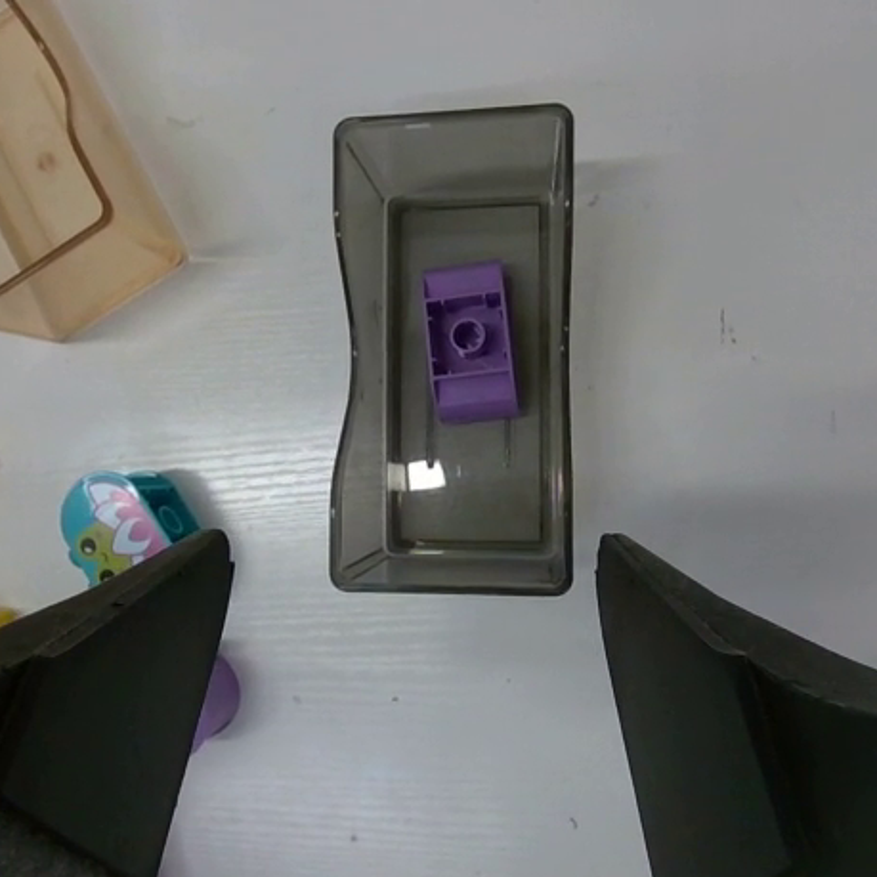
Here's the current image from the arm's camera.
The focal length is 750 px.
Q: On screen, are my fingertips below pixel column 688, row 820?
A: no
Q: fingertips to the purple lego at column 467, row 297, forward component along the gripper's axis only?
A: roughly 14.7cm
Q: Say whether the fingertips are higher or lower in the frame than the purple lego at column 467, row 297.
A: lower
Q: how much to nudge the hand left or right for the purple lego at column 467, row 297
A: right 1.5cm
